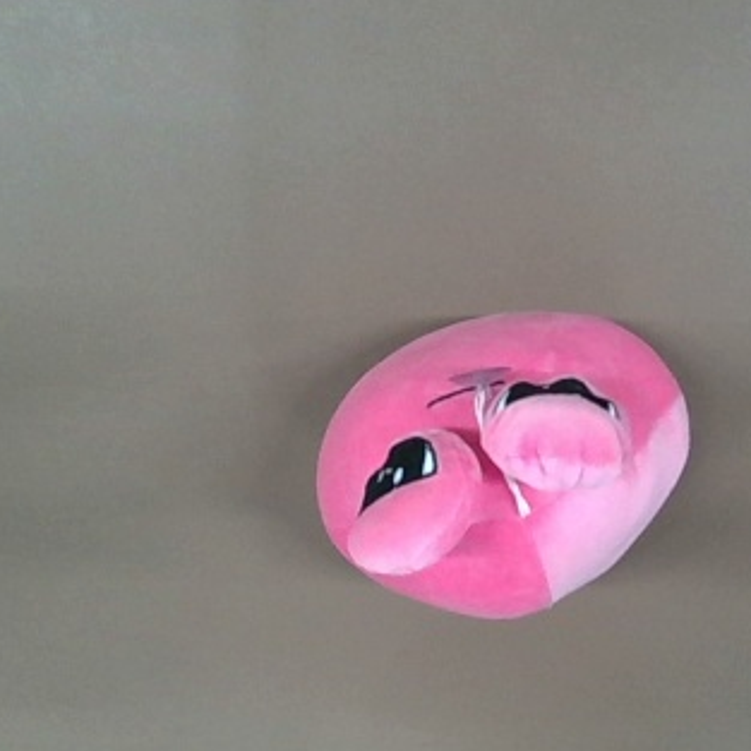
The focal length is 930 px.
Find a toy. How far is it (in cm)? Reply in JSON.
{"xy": [500, 459], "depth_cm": 34.9}
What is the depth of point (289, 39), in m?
0.473
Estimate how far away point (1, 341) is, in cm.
52.3
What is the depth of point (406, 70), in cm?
47.6
